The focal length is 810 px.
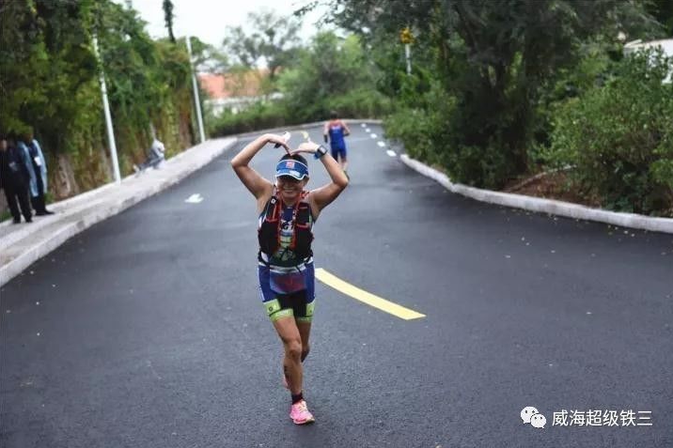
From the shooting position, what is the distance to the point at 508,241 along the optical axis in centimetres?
1035

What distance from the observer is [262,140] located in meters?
5.14

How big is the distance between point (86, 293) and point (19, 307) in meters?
0.76

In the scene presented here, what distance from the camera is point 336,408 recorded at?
5.19 metres

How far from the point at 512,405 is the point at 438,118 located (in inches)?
461

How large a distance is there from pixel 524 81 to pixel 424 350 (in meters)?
9.03

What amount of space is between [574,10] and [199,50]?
114 feet

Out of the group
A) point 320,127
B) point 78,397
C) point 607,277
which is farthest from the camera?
point 320,127

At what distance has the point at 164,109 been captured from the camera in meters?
36.4

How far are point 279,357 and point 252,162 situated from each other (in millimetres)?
20874

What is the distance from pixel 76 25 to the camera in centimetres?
1924

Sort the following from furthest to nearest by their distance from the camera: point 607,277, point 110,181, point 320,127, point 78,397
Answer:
point 320,127, point 110,181, point 607,277, point 78,397

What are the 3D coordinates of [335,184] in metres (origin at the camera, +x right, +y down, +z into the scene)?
(-0.01, -0.25, 5.07)

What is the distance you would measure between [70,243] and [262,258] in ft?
32.0

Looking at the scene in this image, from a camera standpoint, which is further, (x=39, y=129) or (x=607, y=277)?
(x=39, y=129)

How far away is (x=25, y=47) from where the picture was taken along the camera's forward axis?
1683cm

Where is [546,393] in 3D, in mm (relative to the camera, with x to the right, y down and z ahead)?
(1304, 1056, 5030)

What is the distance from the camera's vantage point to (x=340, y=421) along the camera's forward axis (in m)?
4.96

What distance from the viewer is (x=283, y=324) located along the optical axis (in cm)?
496

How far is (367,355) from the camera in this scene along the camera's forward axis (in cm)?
619

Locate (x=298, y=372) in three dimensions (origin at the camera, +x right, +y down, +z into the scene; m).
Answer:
(-0.24, 0.93, 5.06)

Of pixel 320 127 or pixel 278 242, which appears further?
pixel 320 127

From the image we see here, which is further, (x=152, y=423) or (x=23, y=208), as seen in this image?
(x=23, y=208)
